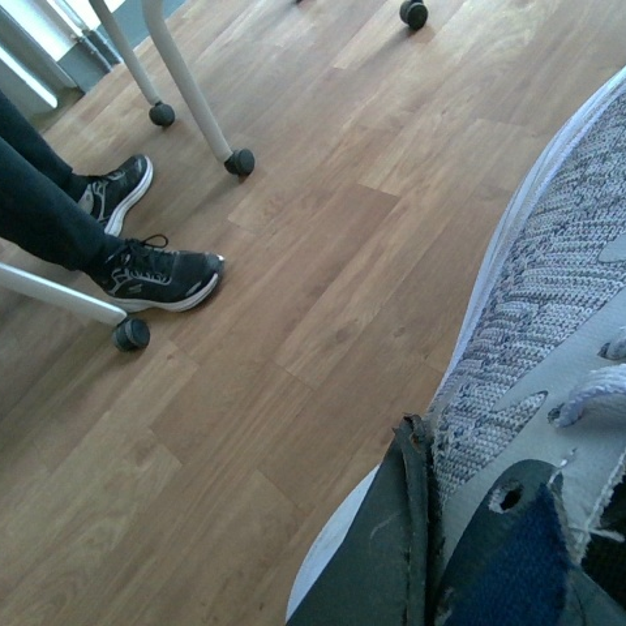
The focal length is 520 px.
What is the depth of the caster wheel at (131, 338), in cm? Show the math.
True size ≈ 5.6 cm
Opposite edges: (131, 318), (131, 351)
Size in pixels = 351 − 318 = 33 px
Depth = focal length × true size ÷ size in pixels = 520 × 5.6 ÷ 33 = 88.2 cm
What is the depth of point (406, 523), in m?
0.069
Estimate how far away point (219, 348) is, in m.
0.832
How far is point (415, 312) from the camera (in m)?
0.720
